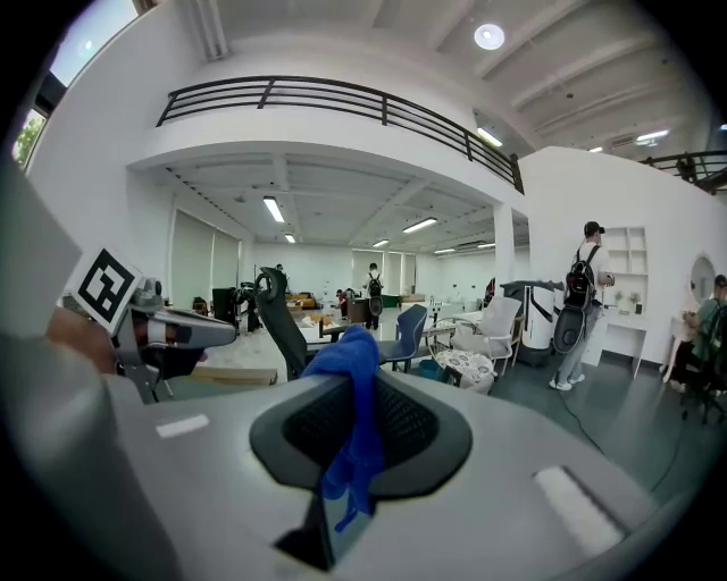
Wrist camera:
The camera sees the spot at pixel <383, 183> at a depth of 8.2 feet.
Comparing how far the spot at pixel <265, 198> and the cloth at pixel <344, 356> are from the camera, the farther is the spot at pixel <265, 198>.
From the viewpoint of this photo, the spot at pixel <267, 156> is 5.5 feet away.
